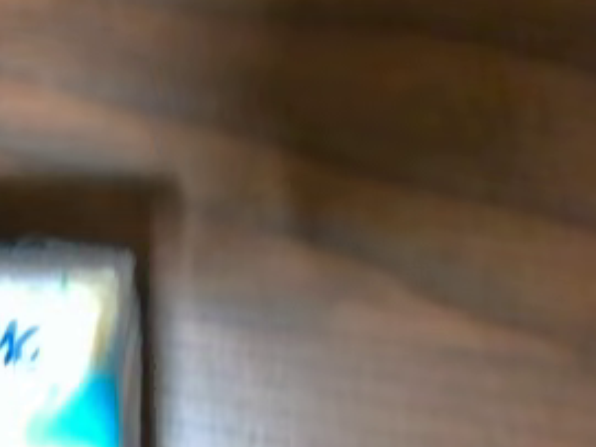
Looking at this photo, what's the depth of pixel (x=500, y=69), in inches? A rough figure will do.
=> 5 in
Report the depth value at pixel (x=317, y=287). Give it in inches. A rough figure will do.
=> 5 in
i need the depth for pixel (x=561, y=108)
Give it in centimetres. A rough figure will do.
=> 13 cm
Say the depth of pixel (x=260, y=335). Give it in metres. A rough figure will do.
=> 0.13 m
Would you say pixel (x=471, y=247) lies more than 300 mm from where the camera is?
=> No
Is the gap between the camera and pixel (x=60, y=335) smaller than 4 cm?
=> No
